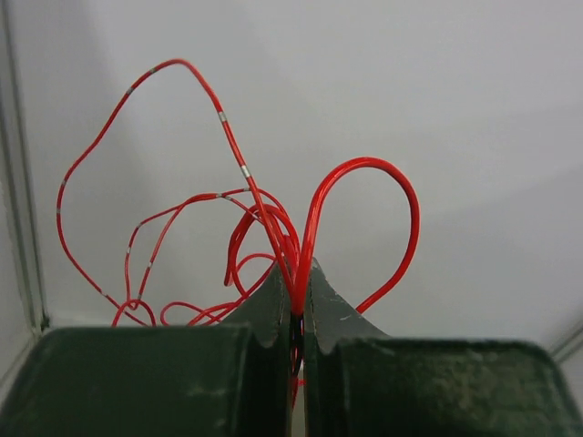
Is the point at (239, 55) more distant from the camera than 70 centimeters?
no
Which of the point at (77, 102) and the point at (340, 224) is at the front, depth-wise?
the point at (77, 102)
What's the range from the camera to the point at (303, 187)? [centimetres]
61.3 centimeters
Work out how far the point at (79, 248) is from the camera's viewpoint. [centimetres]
67.0 centimeters
